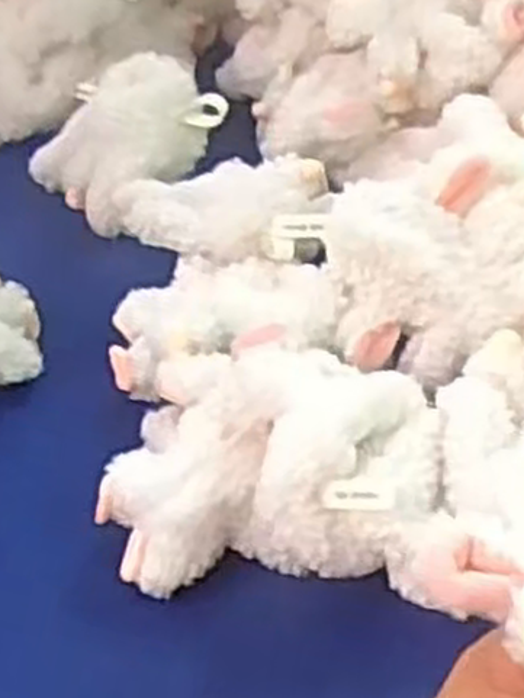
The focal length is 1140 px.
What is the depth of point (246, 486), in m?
0.449
